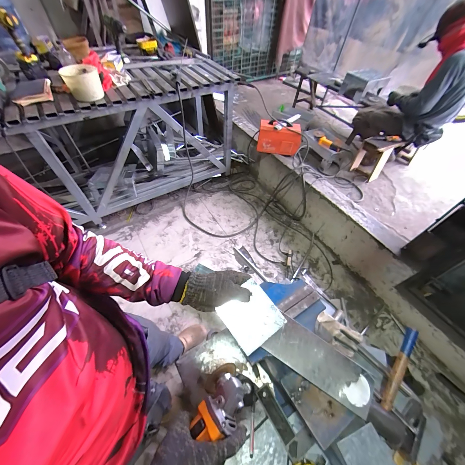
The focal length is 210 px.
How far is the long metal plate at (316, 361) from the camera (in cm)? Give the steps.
Edges: (276, 332), (371, 400)
Physical size ~ 28.9 cm
Apparent size = sqrt((371 - 276)**2 + (400 - 332)**2) = 117 px
Depth = focal length * physical size / apparent size = 210 * 28.9 / 117 = 51.9 cm
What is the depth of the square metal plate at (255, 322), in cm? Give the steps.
Edges: (241, 285), (277, 330)
Physical size ~ 11.7 cm
Apparent size = sqrt((277 - 241)**2 + (330 - 285)**2) = 58 px
Depth = focal length * physical size / apparent size = 210 * 11.7 / 58 = 42.4 cm
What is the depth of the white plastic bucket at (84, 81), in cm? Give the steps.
Edges: (58, 73), (98, 73)
Physical size ~ 20.2 cm
Apparent size = 98 - 58 = 40 px
Depth = focal length * physical size / apparent size = 210 * 20.2 / 40 = 106.0 cm
